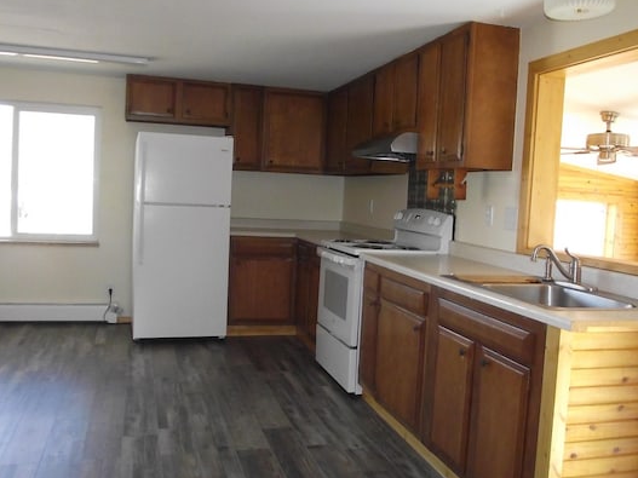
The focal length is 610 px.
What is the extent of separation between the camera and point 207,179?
4.80 m

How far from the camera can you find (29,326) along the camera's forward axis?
5113 mm

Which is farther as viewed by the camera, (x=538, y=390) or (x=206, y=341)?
(x=206, y=341)

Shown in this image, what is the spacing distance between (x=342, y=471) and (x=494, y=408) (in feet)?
2.72

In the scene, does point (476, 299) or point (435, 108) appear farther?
point (435, 108)

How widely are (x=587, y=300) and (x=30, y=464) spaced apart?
247cm

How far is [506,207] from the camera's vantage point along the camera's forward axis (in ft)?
10.9

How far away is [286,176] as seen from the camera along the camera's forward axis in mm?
5800

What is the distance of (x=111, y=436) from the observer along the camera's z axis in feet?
9.84

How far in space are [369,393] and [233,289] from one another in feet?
6.26

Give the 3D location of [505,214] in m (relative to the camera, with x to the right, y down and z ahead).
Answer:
(1.01, -0.13, 3.34)

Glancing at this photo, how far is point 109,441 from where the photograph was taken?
2941 mm

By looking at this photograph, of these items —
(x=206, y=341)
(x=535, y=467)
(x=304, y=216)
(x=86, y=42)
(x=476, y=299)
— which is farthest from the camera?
(x=304, y=216)

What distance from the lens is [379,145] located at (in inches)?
152

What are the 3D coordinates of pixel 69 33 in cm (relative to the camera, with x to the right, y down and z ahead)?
(-157, -130, 381)

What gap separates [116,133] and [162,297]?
160 cm

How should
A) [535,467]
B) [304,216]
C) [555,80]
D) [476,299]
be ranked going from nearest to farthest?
[535,467], [476,299], [555,80], [304,216]

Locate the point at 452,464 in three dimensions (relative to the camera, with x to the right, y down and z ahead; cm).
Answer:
(56, 95, 260)

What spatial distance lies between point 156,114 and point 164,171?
71 centimetres

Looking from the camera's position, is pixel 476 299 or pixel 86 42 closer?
pixel 476 299

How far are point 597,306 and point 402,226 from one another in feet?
6.62

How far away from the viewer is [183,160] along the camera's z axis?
4.72m

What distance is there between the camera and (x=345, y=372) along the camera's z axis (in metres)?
3.76
